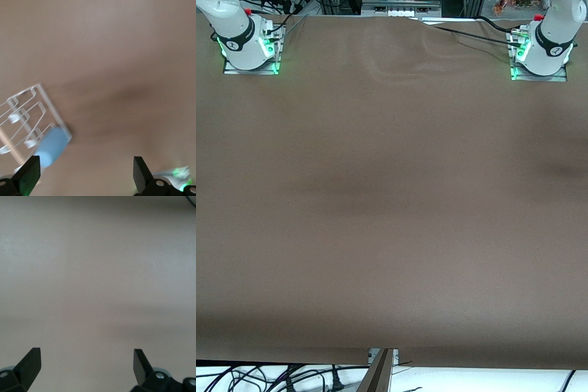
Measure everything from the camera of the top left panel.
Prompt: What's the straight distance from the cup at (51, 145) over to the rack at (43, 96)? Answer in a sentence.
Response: A straight line from the cup at (51, 145) to the rack at (43, 96) would be 16.6 cm long.

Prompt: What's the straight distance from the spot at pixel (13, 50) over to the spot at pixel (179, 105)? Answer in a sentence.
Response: A straight line from the spot at pixel (13, 50) to the spot at pixel (179, 105) would be 54.3 cm long.

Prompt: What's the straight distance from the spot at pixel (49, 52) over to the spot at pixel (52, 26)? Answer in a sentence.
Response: A straight line from the spot at pixel (49, 52) to the spot at pixel (52, 26) would be 7.1 cm long.

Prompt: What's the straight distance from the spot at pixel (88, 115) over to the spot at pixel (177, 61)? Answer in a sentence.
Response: A straight line from the spot at pixel (88, 115) to the spot at pixel (177, 61) would be 31.7 cm long.

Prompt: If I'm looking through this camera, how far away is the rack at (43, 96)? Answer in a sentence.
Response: Looking through the camera, the rack at (43, 96) is about 52.6 cm away.

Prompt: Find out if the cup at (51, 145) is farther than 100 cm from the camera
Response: No.

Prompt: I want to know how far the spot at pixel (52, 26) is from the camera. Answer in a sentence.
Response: Seen from the camera, the spot at pixel (52, 26) lies at a depth of 44.3 cm.

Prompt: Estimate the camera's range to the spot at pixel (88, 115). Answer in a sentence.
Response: The z-distance from the camera to the spot at pixel (88, 115) is 53.9 cm.

